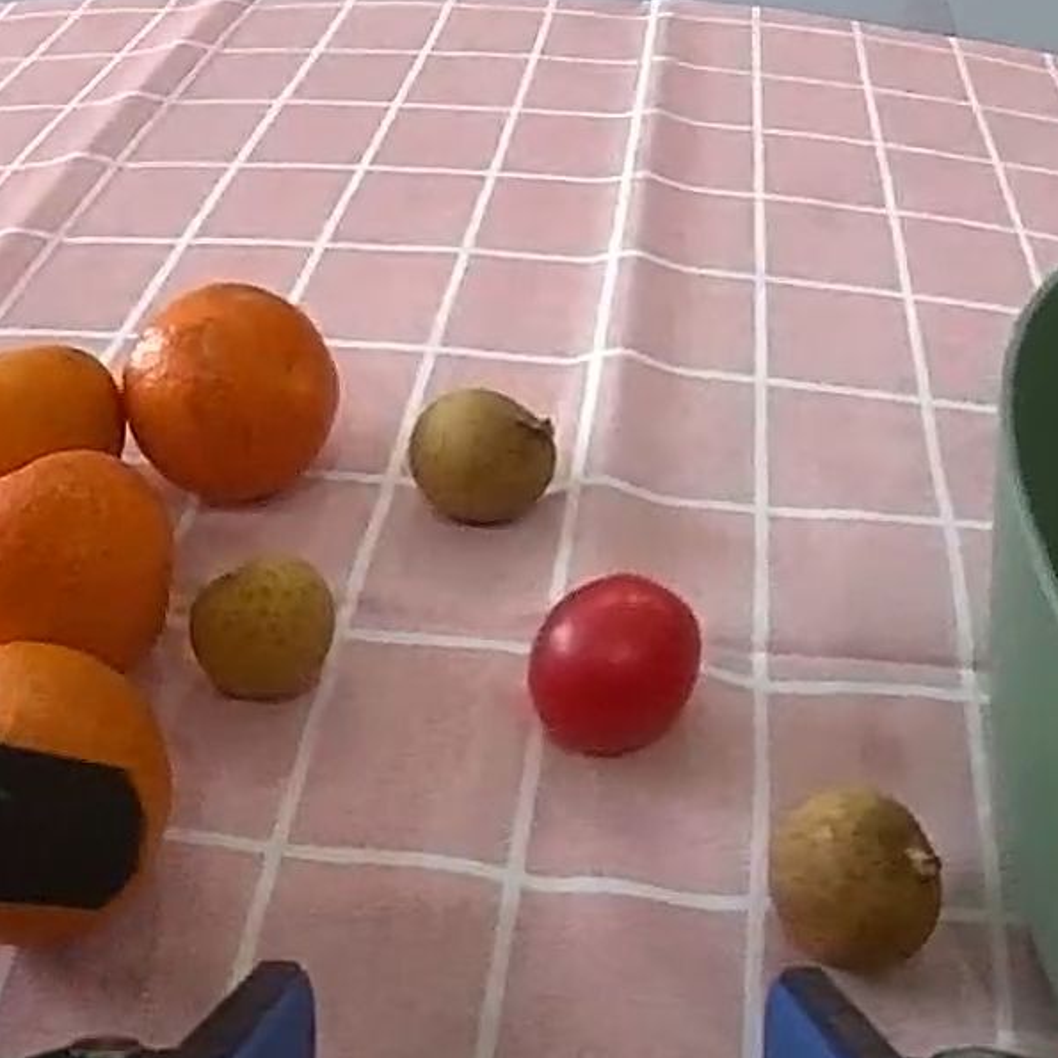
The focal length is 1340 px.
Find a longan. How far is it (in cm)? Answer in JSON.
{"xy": [856, 875], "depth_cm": 18.1}
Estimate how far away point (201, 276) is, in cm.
32.0
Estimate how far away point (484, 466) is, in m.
0.244
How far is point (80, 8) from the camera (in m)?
0.463
